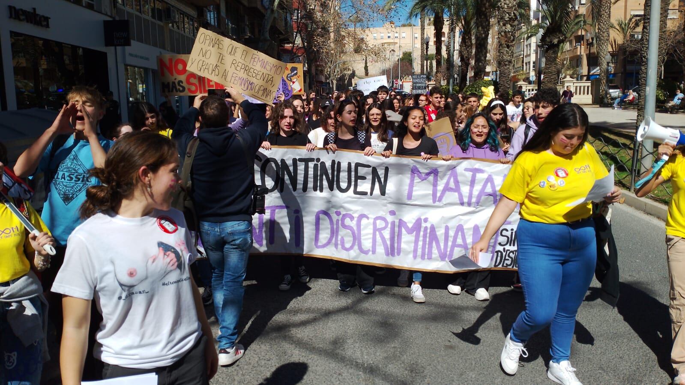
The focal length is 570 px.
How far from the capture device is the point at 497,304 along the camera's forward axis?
515cm

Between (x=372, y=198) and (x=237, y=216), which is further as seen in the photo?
(x=372, y=198)

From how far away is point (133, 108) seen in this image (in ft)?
19.5

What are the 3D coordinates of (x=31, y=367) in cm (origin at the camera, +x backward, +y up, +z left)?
(-275, -85, 151)

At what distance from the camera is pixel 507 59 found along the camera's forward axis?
19938 millimetres

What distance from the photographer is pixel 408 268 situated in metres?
5.54

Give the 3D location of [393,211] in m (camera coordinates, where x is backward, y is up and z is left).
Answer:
(-5.59, -0.19, -0.51)

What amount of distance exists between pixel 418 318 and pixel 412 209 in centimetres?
118

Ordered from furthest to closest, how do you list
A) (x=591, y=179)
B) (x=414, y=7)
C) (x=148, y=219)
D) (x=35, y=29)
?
(x=414, y=7), (x=35, y=29), (x=591, y=179), (x=148, y=219)

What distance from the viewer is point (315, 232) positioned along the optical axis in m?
5.72

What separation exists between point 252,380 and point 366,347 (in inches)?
36.1

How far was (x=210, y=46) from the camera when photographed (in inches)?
216

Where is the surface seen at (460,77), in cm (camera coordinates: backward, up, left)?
(-3198, 648, -667)

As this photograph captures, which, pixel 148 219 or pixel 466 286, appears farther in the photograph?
pixel 466 286

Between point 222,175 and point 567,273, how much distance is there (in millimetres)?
2376

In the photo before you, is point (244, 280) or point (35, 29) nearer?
point (244, 280)

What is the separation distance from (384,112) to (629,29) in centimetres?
5294

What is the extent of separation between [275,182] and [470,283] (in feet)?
7.12

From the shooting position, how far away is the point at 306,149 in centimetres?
567

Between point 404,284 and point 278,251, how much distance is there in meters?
1.31

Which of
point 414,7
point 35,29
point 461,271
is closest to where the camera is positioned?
point 461,271

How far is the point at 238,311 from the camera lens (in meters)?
4.07

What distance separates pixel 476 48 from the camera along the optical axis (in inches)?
879
